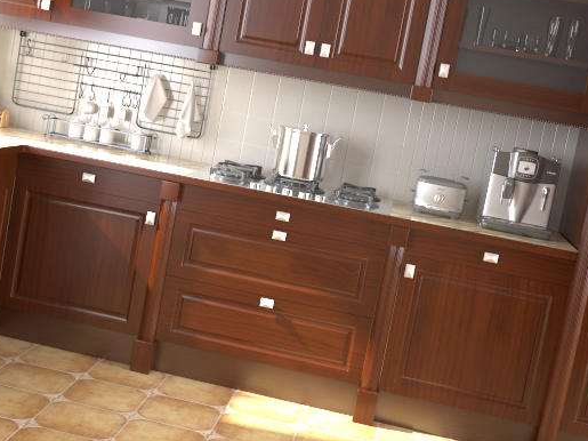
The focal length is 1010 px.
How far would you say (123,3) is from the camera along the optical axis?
4013mm

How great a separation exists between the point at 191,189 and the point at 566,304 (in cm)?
147

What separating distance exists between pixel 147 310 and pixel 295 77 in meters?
1.09

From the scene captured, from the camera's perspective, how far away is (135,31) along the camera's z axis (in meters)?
4.02

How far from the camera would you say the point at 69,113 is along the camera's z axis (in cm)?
455

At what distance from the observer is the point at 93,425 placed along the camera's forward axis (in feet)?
11.1

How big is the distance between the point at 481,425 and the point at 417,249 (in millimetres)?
721

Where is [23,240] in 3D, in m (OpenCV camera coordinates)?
(-1.11, 0.08, 4.07)

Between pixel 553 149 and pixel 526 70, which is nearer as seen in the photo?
pixel 526 70

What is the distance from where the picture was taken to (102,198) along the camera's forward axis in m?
4.00

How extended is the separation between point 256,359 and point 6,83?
1.77 meters

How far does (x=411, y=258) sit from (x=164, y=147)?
1.30 m

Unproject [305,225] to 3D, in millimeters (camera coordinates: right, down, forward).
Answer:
(42, 19, 3916)

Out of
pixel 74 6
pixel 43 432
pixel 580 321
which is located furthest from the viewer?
pixel 74 6

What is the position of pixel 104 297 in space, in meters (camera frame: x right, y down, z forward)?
(-0.77, 0.31, 4.05)

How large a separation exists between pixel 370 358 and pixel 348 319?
0.17m

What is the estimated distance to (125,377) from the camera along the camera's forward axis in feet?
12.9

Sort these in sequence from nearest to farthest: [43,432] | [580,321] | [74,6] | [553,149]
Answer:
[43,432]
[580,321]
[74,6]
[553,149]

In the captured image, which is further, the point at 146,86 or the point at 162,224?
the point at 146,86

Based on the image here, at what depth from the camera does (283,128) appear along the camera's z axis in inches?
162

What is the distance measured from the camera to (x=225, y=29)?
13.1 feet

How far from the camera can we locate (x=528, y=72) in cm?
387
